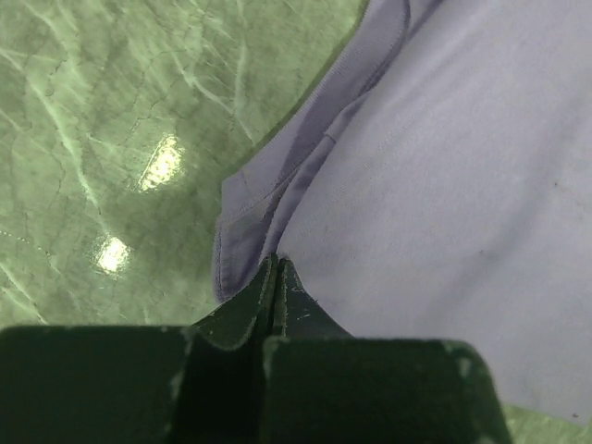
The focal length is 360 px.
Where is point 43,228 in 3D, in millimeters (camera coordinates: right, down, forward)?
(-106, 2, 151)

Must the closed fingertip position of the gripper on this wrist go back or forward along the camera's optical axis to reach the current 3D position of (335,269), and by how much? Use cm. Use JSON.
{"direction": "forward", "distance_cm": 2.0}

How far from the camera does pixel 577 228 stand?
187mm

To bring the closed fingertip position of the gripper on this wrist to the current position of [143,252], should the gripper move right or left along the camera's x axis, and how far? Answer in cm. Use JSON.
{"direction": "left", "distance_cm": 6.2}

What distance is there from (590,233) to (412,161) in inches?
4.34

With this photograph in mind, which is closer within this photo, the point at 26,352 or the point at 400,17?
the point at 26,352

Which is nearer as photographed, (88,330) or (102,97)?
(88,330)

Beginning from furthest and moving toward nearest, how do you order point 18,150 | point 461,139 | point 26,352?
point 461,139 > point 18,150 > point 26,352

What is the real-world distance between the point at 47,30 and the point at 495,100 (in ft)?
0.62

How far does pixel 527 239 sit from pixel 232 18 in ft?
0.58

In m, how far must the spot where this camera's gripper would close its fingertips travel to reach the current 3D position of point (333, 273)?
0.03

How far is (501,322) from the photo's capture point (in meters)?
0.19

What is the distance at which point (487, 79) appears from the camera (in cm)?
16.3

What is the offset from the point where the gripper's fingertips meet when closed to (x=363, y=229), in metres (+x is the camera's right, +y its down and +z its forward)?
(0.037, -0.015, 0.017)

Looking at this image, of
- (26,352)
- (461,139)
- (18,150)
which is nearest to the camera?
(26,352)

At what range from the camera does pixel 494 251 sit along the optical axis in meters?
0.18

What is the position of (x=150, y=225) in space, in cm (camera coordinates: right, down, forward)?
(-6.4, 0.0, 16.1)

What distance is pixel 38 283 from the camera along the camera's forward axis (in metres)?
0.16

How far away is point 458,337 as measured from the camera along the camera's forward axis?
19.1cm

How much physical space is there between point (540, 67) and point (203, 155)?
16.0cm

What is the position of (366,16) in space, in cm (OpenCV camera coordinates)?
(3.2, -9.3, 16.0)

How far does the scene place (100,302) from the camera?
0.16 meters

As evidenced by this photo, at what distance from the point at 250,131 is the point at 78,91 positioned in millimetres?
70

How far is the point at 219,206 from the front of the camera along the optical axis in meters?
0.17

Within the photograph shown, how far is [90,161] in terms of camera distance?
0.15 meters

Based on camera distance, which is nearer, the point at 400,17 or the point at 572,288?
the point at 400,17

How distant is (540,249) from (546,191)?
0.03 metres
